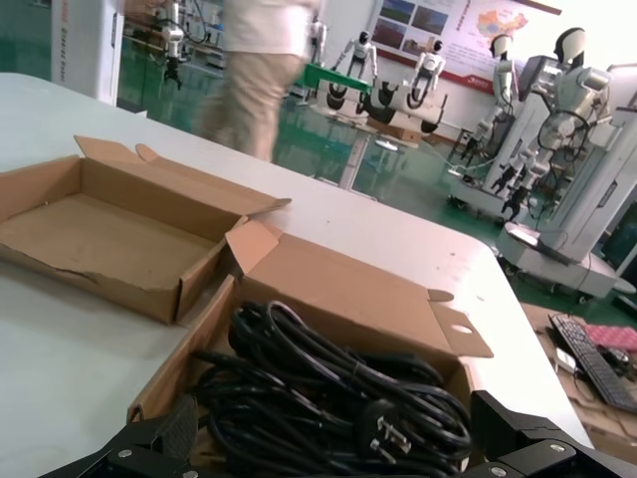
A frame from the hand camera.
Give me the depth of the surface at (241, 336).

0.3 m

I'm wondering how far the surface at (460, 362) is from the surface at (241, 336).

0.2 m

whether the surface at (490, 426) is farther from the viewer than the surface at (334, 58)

Nope

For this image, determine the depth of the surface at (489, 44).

4.7 m

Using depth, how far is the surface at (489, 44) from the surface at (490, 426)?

5.6 m

